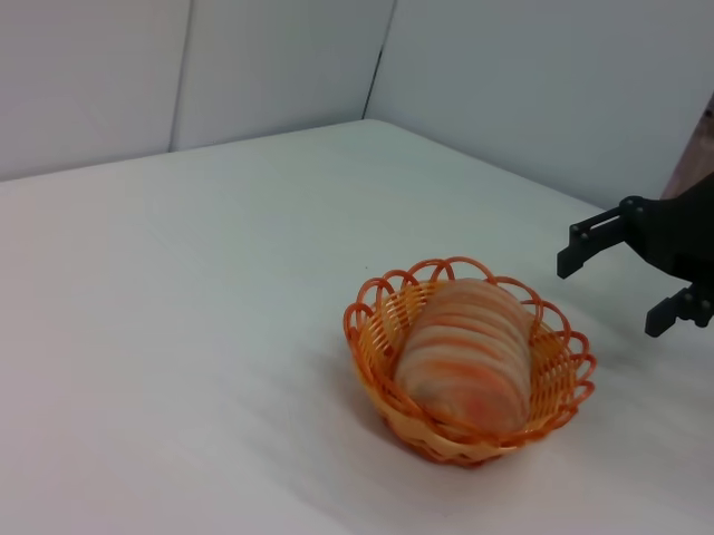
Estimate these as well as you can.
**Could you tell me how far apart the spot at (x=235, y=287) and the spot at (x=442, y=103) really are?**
about 19.8in

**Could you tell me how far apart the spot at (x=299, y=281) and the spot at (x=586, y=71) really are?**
about 18.7in

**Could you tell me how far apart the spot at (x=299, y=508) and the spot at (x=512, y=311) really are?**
about 6.2in

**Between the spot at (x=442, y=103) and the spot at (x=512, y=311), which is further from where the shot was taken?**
the spot at (x=442, y=103)

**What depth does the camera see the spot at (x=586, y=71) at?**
about 29.3in

